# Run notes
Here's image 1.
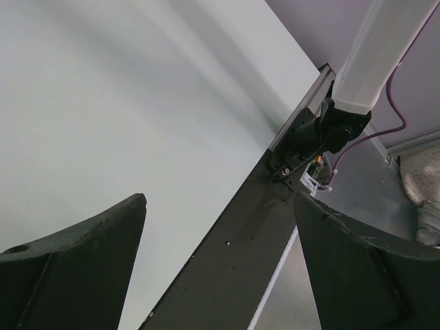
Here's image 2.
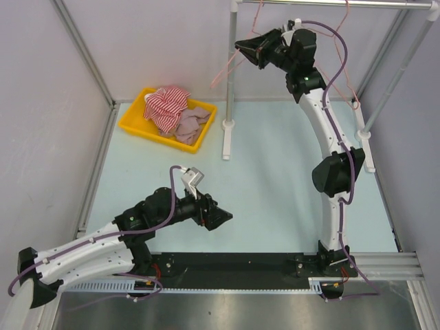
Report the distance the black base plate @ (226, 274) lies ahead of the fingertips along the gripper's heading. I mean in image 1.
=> 35 millimetres
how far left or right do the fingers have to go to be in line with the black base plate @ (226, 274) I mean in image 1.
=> right by 8 millimetres
